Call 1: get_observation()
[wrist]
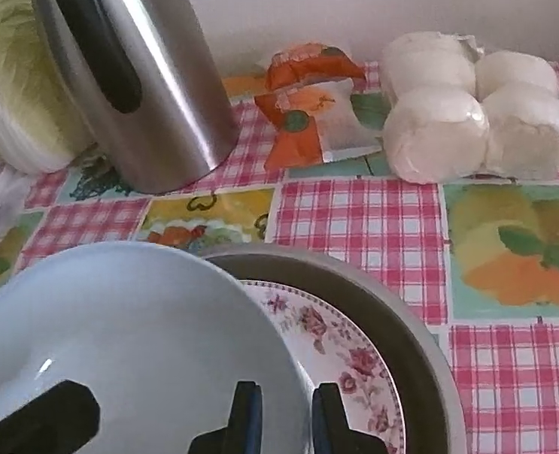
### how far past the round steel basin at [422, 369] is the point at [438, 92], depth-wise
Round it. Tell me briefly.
About 10 centimeters further away.

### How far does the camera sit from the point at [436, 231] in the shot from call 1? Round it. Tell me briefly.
Close to 31 centimeters.

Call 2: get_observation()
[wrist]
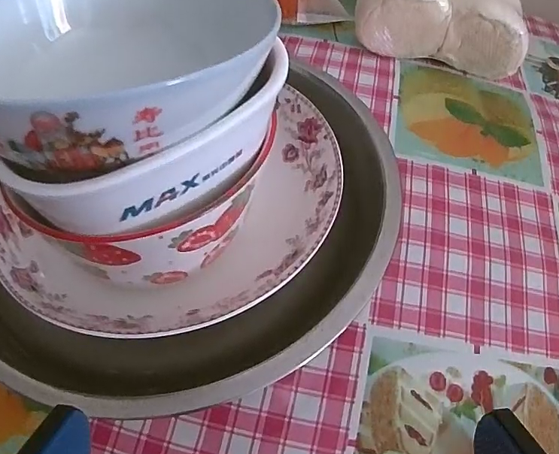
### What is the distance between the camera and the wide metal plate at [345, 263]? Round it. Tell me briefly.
About 19 centimeters.

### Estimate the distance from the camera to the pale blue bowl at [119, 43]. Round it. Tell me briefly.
I'd estimate 17 centimeters.

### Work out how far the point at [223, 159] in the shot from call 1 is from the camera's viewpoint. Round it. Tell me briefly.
Close to 41 centimeters.

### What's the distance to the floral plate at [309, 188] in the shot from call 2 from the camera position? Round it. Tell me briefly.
The depth is 23 centimeters.

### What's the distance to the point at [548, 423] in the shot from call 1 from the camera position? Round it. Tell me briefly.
Looks like 21 centimeters.

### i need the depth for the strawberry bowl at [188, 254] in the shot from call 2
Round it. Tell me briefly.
About 17 centimeters.

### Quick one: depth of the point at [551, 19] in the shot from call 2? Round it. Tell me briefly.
That's 48 centimeters.

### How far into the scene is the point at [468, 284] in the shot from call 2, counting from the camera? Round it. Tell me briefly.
About 25 centimeters from the camera.

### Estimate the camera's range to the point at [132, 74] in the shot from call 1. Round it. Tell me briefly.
27 centimeters.

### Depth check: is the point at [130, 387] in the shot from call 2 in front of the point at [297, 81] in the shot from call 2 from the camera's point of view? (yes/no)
yes

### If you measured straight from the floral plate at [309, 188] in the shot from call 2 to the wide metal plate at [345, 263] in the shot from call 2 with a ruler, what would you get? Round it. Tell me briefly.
That's roughly 5 centimeters.

